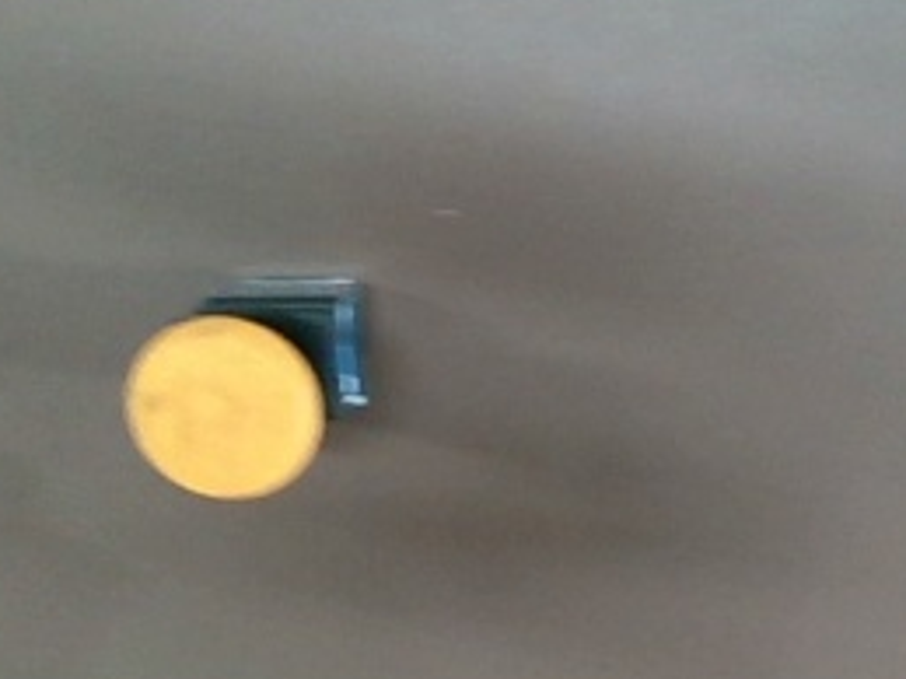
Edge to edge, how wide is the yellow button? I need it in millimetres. About 40 mm across.
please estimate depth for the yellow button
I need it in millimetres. It's roughly 281 mm from the lens.
